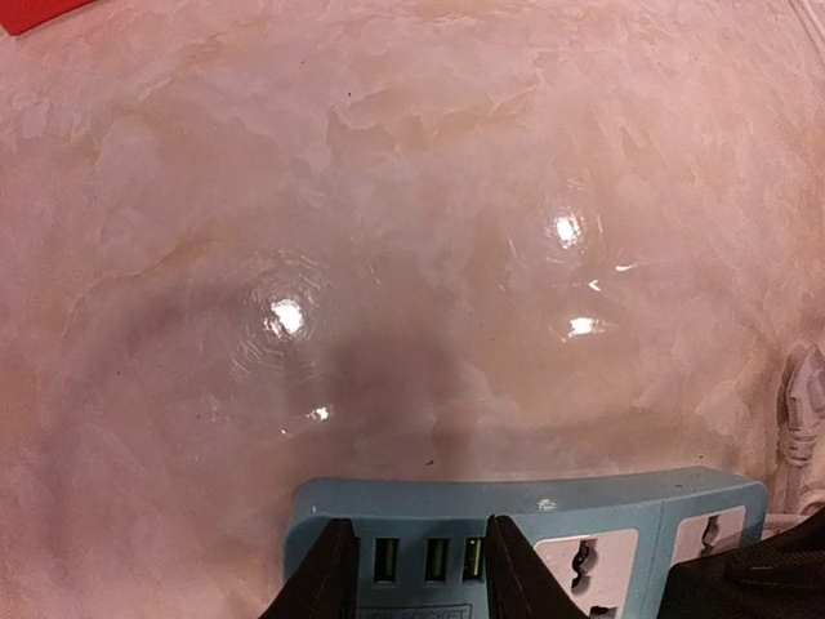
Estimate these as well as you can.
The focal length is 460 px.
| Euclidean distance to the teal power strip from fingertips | 0.06 m. |
